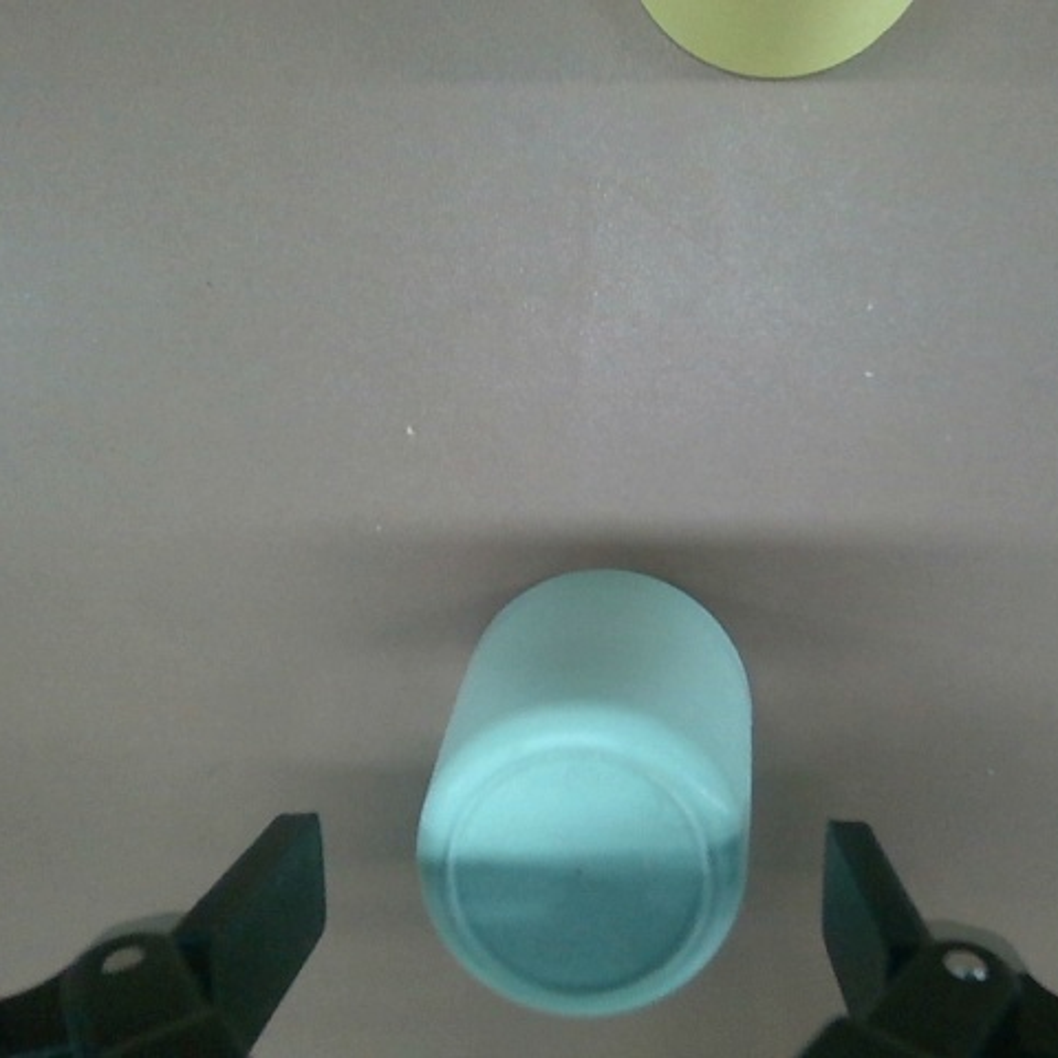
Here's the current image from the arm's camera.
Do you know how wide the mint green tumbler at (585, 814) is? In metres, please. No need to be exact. 0.05 m
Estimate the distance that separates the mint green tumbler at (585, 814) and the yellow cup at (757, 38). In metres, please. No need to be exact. 0.17 m
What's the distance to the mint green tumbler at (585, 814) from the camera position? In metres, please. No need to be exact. 0.13 m
